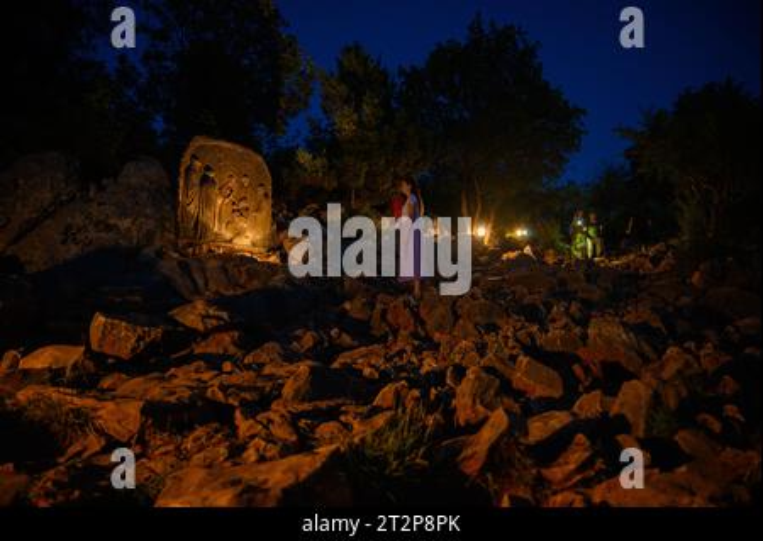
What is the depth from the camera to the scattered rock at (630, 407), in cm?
304.1
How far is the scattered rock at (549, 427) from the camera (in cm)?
306.3
